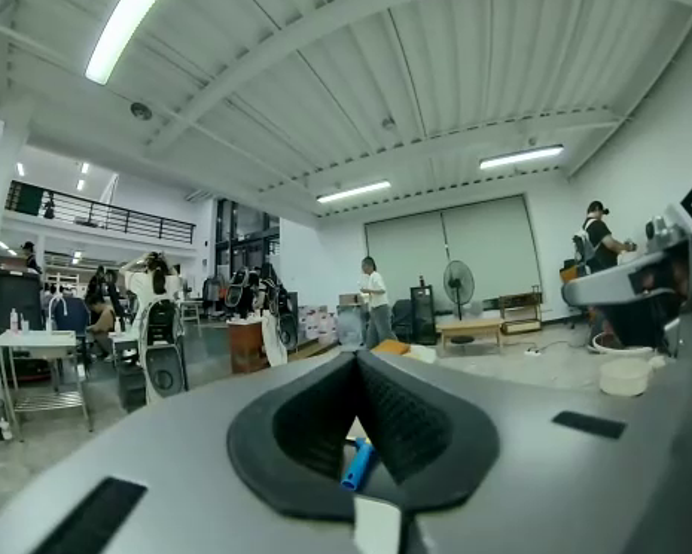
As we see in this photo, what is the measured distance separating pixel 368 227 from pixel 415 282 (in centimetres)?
165.9

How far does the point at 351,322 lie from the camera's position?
4425 millimetres

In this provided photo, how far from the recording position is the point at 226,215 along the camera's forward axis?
562.7cm

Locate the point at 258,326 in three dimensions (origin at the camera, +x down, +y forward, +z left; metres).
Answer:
(0.748, 3.191, 1.281)

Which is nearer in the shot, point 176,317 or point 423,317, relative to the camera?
point 176,317

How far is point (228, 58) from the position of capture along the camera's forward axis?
1110 mm

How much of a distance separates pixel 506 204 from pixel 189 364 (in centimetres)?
606.2

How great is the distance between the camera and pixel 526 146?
8.022ft

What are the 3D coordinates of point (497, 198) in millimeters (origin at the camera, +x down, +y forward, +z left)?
(-1558, 3911, -3168)

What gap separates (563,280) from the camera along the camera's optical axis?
3.191 metres

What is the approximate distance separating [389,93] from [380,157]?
1050 millimetres

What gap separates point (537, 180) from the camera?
343.2 centimetres

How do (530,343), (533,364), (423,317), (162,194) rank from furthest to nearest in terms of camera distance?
(162,194) > (423,317) > (530,343) > (533,364)

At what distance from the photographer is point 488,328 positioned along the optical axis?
273.8 centimetres

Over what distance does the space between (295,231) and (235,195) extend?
2517 millimetres

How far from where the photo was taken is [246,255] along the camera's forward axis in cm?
567.1

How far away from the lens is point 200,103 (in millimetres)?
1352

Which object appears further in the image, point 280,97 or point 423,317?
point 423,317

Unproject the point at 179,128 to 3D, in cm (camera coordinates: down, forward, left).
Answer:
(-134.5, 156.7, 161.1)

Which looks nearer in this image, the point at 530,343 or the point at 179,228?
the point at 530,343

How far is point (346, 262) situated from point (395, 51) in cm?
418.8

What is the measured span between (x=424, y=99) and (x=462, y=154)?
144.6cm

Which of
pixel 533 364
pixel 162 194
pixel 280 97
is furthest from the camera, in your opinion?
pixel 162 194
